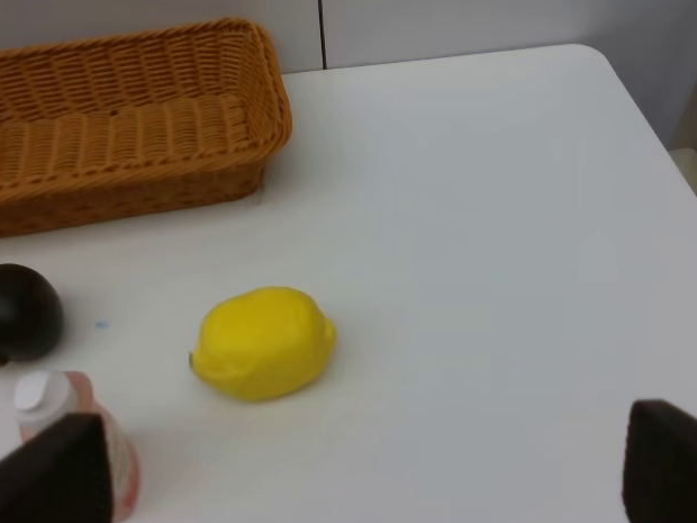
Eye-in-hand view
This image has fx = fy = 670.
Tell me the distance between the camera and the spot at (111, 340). roughly 462 mm
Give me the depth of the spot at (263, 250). roughly 513 mm
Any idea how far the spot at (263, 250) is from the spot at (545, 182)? roughly 234 mm
